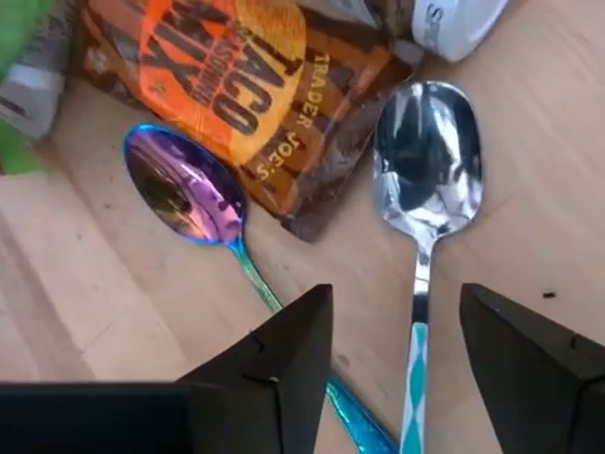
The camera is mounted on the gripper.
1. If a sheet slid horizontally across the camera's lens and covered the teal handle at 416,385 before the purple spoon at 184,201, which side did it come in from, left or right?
Right
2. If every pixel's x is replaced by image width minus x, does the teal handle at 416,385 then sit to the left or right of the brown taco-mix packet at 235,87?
Left
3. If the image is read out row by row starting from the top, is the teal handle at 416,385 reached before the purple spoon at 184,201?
No
